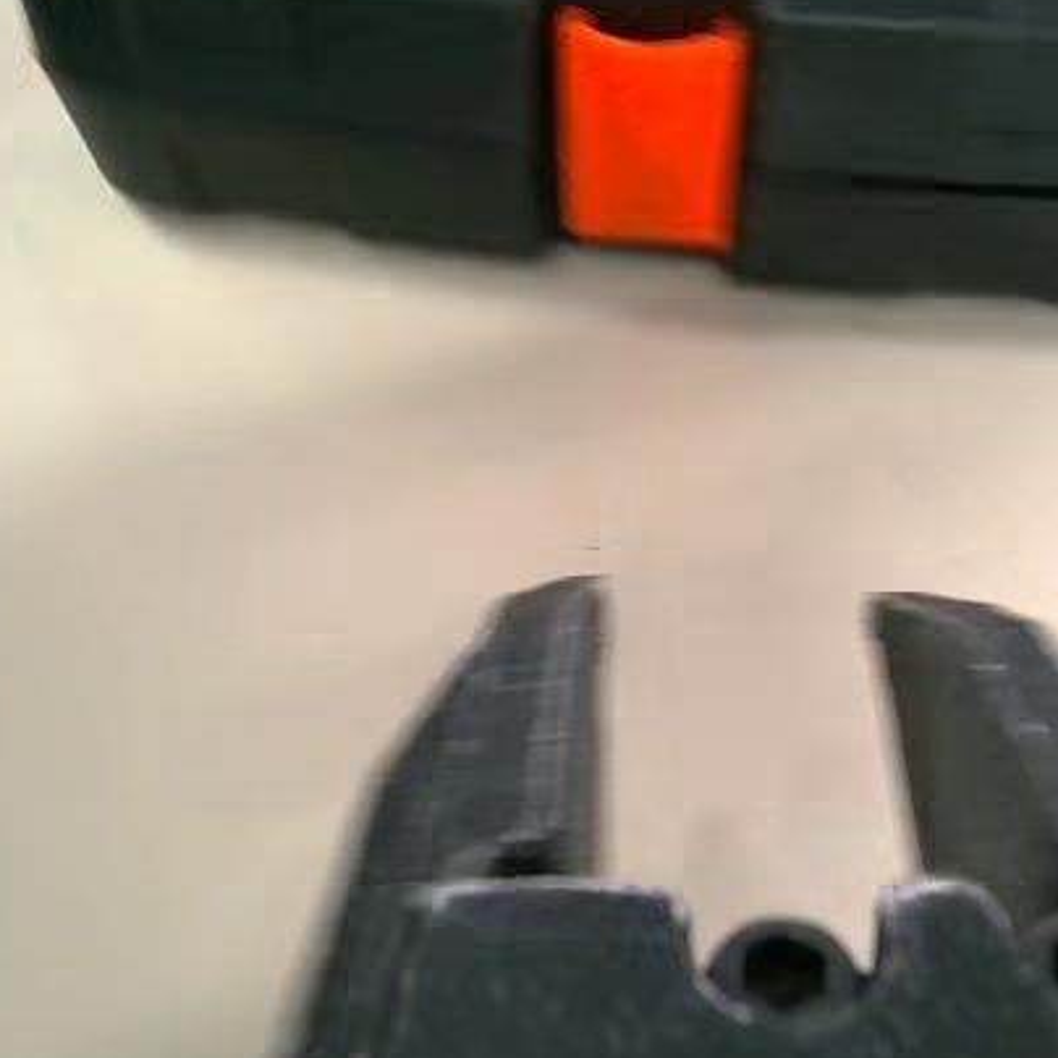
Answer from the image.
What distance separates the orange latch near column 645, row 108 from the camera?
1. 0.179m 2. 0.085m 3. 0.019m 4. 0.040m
1. 0.179m
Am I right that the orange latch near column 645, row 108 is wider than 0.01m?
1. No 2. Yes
2. Yes
